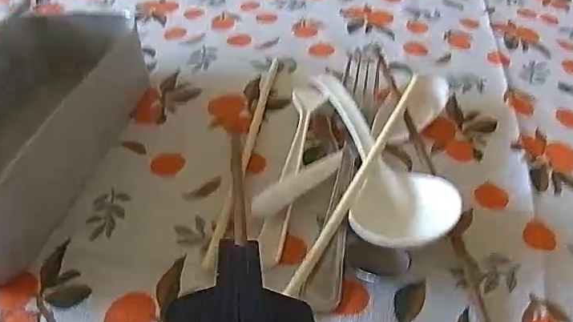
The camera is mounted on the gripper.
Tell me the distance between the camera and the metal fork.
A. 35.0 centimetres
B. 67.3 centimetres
A.
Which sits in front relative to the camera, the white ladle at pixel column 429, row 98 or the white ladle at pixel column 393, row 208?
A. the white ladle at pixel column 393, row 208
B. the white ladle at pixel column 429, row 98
A.
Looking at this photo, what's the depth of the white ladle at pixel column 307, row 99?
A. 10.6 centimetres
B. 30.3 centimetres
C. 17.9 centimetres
B.
